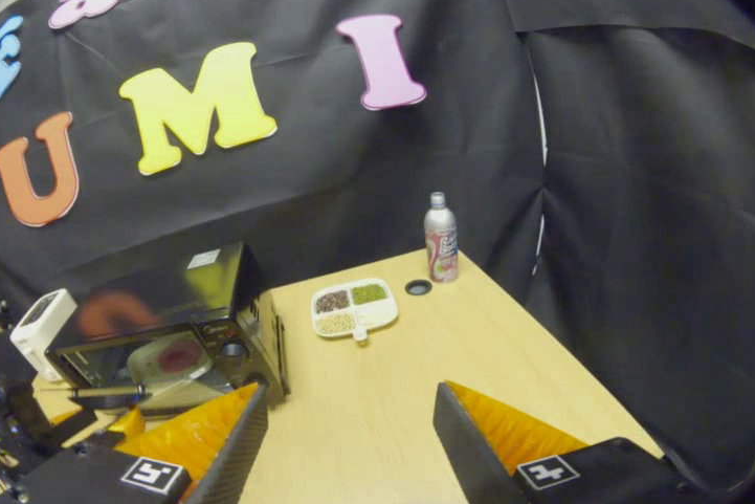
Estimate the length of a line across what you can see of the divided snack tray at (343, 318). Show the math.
Real size ≈ 15.8 cm
Edges: (312, 319), (396, 302)
Apparent size = √((396 - 312)² + (319 - 302)²) = 86 px
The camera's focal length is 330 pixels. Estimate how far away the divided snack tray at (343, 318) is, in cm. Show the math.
Depth = focal length · real size / apparent size = 330 · 15.8 / 86 = 60.6 cm
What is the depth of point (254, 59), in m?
0.63
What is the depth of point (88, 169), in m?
0.62
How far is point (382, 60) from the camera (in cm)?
66.9
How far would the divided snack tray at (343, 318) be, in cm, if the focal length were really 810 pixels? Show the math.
Depth = focal length · real size / apparent size = 810 · 15.8 / 86 = 148.8 cm
